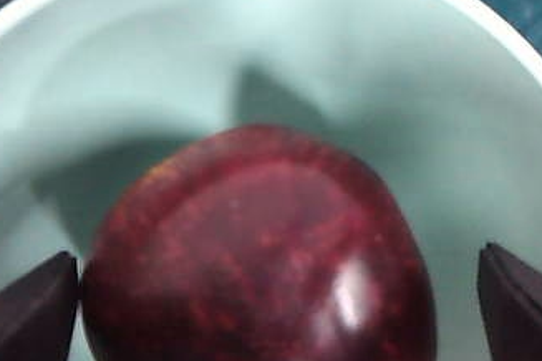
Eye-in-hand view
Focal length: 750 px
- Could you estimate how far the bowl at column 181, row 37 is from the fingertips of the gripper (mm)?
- 48 mm
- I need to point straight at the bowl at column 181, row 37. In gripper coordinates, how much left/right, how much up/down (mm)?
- 20 mm to the left, 30 mm up
